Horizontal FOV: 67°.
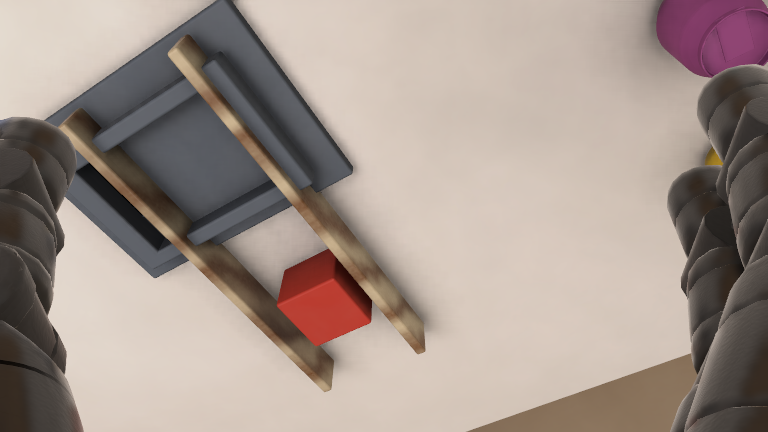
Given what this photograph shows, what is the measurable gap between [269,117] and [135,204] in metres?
0.105

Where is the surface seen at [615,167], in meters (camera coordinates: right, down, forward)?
(0.156, -0.033, 0.394)

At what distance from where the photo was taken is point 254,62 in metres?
0.345

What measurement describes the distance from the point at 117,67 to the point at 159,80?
0.094ft

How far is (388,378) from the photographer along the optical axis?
1.698 feet

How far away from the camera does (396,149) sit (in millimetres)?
387

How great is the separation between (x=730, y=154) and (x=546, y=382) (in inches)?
17.90

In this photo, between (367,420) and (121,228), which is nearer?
(121,228)

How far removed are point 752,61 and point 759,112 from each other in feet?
0.784

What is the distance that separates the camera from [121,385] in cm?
52.5

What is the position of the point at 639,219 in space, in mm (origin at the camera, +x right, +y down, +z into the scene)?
(183, 2, 418)

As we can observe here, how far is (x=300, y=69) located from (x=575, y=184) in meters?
0.200

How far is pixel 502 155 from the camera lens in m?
0.389

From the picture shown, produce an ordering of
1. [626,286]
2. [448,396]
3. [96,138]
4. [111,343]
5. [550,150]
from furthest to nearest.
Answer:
[448,396]
[111,343]
[626,286]
[550,150]
[96,138]

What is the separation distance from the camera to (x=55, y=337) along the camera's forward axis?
0.090 meters

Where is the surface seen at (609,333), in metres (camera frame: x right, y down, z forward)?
(0.187, 0.097, 0.484)

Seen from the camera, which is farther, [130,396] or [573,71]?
[130,396]

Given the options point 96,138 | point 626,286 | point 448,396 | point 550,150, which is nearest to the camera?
point 96,138

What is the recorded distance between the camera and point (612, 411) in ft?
4.651

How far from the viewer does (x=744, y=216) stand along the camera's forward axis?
0.084 m

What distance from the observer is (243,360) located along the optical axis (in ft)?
1.657

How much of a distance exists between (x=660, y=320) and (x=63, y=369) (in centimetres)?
47.7
